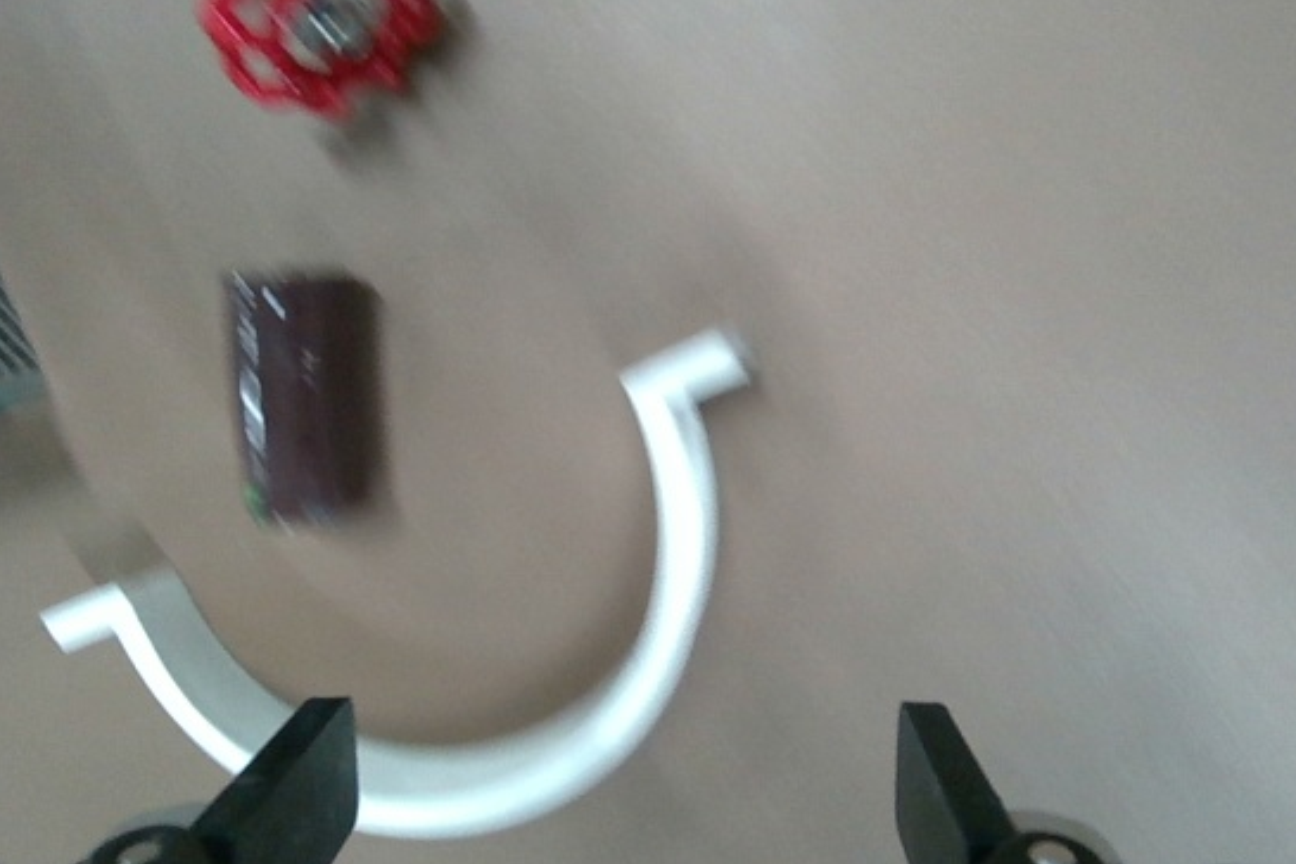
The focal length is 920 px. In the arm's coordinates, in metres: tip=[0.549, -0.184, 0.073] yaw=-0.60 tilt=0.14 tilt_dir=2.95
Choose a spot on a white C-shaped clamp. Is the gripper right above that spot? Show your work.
White C-shaped clamp: at (672, 540)
Where the gripper would land: (668, 635)
Error right in the image: about 0.001 m
Error up in the image: about 0.023 m
Image right, in the arm's axes = (cos(yaw), sin(yaw)) = (cos(-0.60), sin(-0.60)) = (0.825, -0.565)
Image up, in the arm's axes = (-sin(yaw), cos(yaw)) = (0.565, 0.825)
Move = error right * image right + error up * image up = 0.001 * (0.825, -0.565) + 0.023 * (0.565, 0.825) = (0.014, 0.018) m
Target = tip + move = (0.549, -0.184) + (0.014, 0.018) = (0.563, -0.166) m
Length of the move = sqrt(0.014^2 + 0.018^2) = 0.023 m
Lined up (within 0.02 m)? 0.023 >= 0.02, so no
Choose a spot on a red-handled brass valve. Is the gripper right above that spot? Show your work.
Red-handled brass valve: at (309, 3)
Where the gripper would land: (668, 635)
Error right in the image: about -0.070 m
Error up in the image: about 0.141 m
Image right, in the arm's axes = (cos(yaw), sin(yaw)) = (cos(-0.60), sin(-0.60)) = (0.825, -0.565)
Image up, in the arm's axes = (-sin(yaw), cos(yaw)) = (0.565, 0.825)
Move = error right * image right + error up * image up = -0.070 * (0.825, -0.565) + 0.141 * (0.565, 0.825) = (0.022, 0.156) m
Target = tip + move = (0.549, -0.184) + (0.022, 0.156) = (0.571, -0.028) m
Length of the move = sqrt(0.022^2 + 0.156^2) = 0.158 m
Lined up (within 0.02 m)? 0.158 >= 0.02, so no
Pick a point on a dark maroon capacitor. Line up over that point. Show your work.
Dark maroon capacitor: at (302, 402)
Where the gripper would land: (668, 635)
Error right in the image: about -0.089 m
Error up in the image: about 0.054 m
Image right, in the arm's axes = (cos(yaw), sin(yaw)) = (cos(-0.60), sin(-0.60)) = (0.825, -0.565)
Image up, in the arm's axes = (-sin(yaw), cos(yaw)) = (0.565, 0.825)
Move = error right * image right + error up * image up = -0.089 * (0.825, -0.565) + 0.054 * (0.565, 0.825) = (-0.043, 0.095) m
Target = tip + move = (0.549, -0.184) + (-0.043, 0.095) = (0.506, -0.089) m
Length of the move = sqrt((-0.043)^2 + 0.095^2) = 0.104 m
Already lined up (within 0.02 m)? 0.104 >= 0.02, so no
